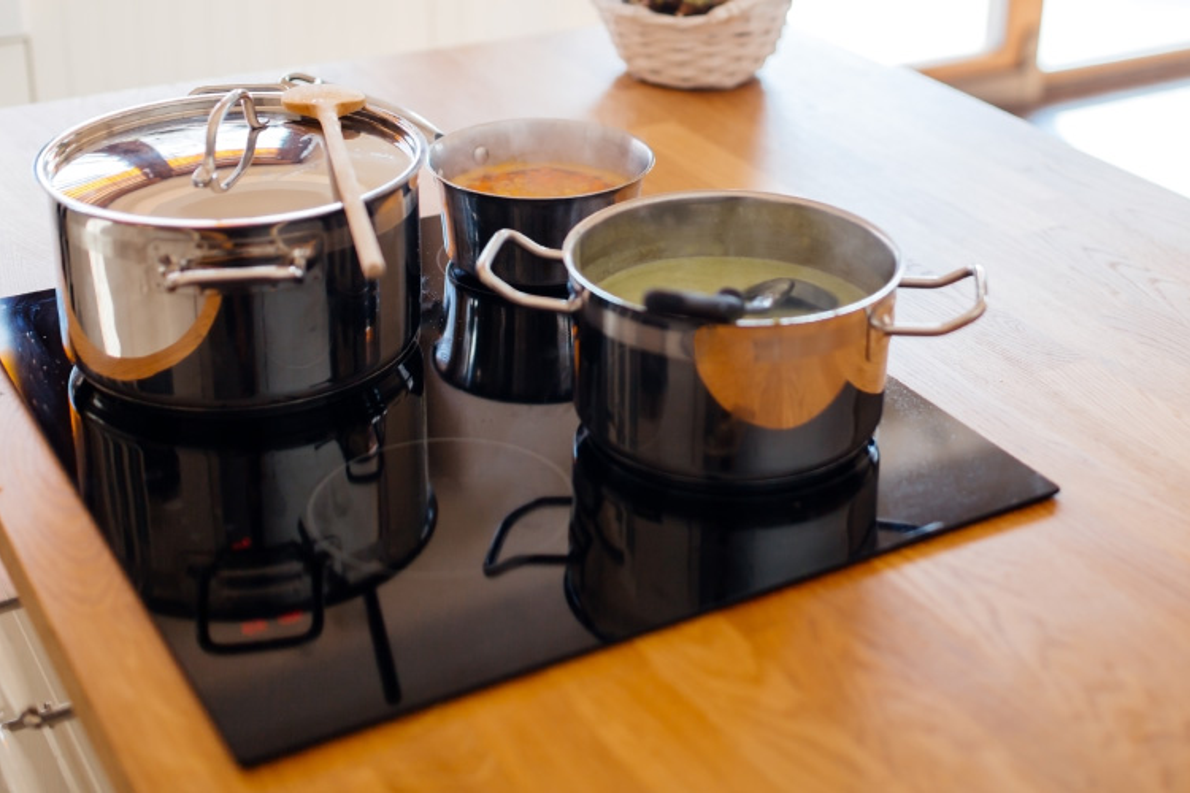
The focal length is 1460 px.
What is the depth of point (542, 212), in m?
1.101
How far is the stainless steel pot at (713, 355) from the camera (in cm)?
80.2
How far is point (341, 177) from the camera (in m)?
0.896
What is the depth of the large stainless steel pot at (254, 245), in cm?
87.4
